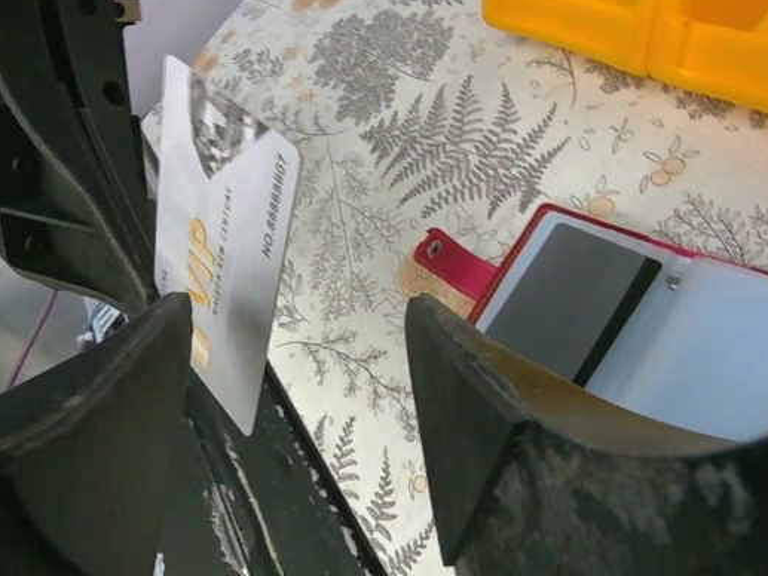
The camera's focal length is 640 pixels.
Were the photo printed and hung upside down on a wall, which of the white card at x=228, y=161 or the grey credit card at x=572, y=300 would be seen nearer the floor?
the white card

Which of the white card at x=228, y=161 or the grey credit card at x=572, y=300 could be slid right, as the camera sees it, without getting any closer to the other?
the grey credit card

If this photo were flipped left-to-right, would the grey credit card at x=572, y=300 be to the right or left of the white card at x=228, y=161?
left

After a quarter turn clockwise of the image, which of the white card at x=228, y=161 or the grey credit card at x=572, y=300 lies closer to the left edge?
the grey credit card

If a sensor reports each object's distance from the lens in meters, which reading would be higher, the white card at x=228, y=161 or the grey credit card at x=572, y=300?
the grey credit card

